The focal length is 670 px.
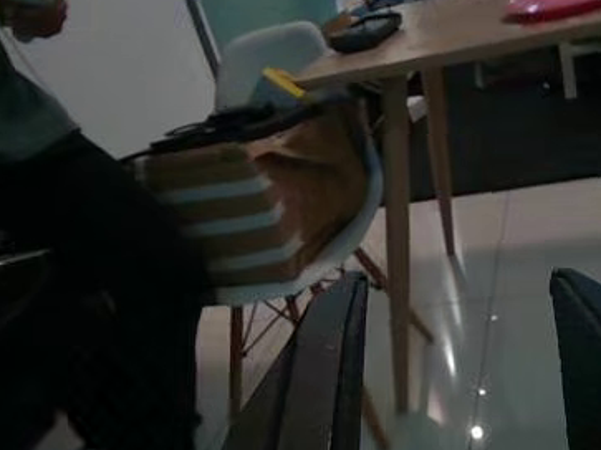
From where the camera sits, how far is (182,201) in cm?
107.8

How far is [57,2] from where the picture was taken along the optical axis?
1044mm

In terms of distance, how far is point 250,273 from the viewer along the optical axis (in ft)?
3.549

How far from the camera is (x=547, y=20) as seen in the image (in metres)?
0.976

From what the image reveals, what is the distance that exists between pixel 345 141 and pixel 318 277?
29.0 cm

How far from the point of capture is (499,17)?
109.9cm

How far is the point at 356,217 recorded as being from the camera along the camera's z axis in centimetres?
124.3

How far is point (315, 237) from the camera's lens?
1.132 metres

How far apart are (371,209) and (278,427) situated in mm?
1186

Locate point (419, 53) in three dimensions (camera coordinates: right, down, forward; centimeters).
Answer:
(18.0, -25.8, 100.0)

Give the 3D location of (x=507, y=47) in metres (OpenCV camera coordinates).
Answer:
(0.298, -0.257, 0.942)

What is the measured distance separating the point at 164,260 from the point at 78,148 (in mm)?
211

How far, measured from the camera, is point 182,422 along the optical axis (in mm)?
1037

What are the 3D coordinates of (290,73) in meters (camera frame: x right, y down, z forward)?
(-0.018, -0.297, 1.335)

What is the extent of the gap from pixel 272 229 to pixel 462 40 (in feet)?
1.343

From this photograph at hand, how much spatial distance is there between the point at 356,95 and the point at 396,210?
275mm

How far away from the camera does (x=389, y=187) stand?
1200mm
